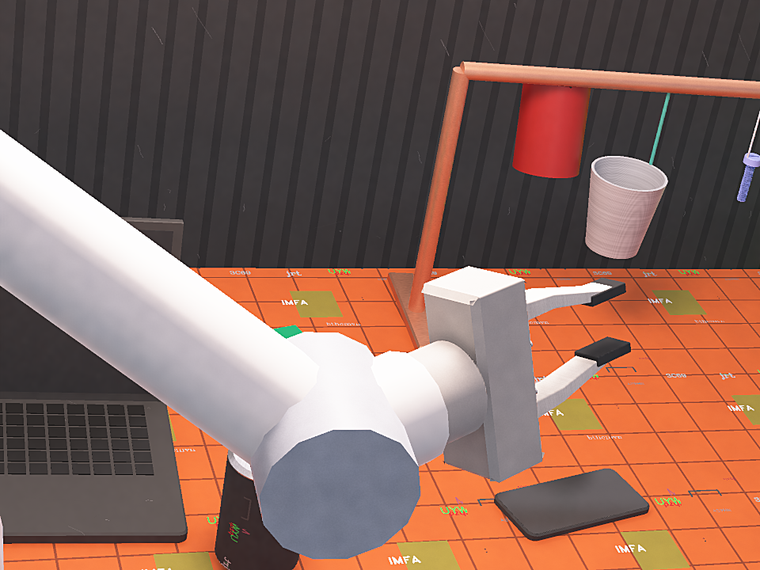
What is the distance between the camera and the spot at pixel 193,397 (centimeters)? No need to be exact. Spell it out.

one hundred six centimetres

Looking at this photo, is the phone located at 571,503 farther from the camera than the spot at pixel 62,19?

no

Work out how far the bolt located at 748,174 is from the mug located at 551,130. Give it in centimeters. No need to be exact. Spell it out.

twenty-four centimetres

